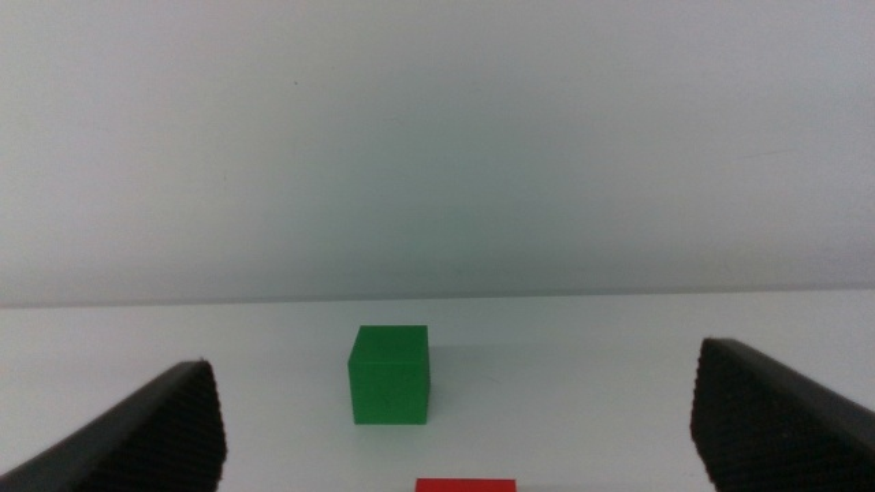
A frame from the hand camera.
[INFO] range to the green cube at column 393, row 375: 41 cm
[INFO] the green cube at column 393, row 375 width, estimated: 5 cm
